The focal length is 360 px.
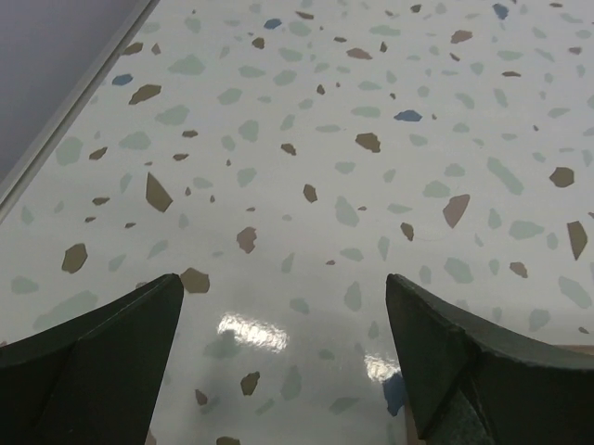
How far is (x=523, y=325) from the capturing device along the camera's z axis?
0.647ft

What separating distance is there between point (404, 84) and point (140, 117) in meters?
0.199

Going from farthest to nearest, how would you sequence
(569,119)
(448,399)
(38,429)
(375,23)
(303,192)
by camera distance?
(375,23) > (569,119) > (303,192) > (448,399) > (38,429)

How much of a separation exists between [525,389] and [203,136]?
239 mm

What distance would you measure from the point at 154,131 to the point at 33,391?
221 mm

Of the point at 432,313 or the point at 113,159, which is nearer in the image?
the point at 432,313

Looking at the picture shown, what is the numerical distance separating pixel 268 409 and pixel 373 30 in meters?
0.296

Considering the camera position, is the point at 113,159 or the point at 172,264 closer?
the point at 172,264

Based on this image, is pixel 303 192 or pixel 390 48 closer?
pixel 303 192

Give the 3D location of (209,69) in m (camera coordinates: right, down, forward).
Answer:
(-0.074, -0.123, 0.283)

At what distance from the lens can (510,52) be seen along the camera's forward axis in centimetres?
29.2

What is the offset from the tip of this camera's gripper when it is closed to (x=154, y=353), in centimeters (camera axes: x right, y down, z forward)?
(-4.2, 1.9, -2.7)

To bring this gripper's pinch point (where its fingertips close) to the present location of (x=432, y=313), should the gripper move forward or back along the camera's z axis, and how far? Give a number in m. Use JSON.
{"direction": "back", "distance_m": 0.046}

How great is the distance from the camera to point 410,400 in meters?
0.121

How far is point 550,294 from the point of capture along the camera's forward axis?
0.673ft

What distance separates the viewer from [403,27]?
0.305 meters

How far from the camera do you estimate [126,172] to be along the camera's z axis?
9.51 inches

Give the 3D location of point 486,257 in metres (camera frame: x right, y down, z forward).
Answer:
(0.110, 0.019, 0.215)

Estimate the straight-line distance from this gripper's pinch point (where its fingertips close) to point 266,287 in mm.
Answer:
61

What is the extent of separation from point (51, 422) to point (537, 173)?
10.95 inches

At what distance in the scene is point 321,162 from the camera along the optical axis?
24.5 centimetres

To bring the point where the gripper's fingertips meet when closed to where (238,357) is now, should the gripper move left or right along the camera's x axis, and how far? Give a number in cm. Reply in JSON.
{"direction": "left", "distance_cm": 2.6}

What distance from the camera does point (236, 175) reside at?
240 mm

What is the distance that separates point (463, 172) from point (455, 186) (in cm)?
1.3

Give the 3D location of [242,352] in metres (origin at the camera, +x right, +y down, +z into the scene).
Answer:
(-0.032, 0.068, 0.192)

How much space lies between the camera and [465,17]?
311 millimetres

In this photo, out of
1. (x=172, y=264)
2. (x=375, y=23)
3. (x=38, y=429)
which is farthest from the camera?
(x=375, y=23)
